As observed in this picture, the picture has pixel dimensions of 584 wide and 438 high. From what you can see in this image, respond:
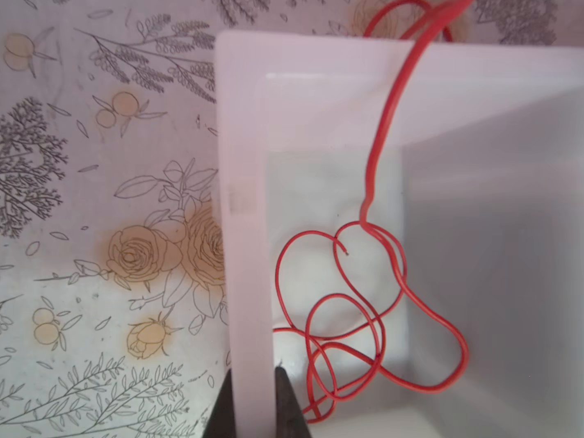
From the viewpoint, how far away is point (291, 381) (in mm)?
152

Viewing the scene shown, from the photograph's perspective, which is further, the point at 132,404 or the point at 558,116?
the point at 132,404

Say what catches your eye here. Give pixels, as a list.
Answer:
- white bin (245,180)

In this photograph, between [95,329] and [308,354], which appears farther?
[308,354]

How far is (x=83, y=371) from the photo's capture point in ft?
0.392

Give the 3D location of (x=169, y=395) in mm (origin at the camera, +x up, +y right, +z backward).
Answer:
(-85, -63, -132)

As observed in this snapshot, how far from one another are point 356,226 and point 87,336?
14.8 centimetres

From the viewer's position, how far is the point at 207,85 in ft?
0.441

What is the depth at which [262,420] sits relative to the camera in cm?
6.7

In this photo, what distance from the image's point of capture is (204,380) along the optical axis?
13.8 cm

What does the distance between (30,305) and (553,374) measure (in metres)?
0.214

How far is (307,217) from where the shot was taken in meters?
0.152

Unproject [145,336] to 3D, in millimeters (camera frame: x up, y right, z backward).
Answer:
(-55, -74, -128)

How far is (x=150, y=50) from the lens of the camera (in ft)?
0.412

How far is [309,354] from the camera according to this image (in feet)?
0.501

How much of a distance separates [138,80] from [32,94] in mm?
46

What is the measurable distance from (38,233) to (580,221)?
209 mm
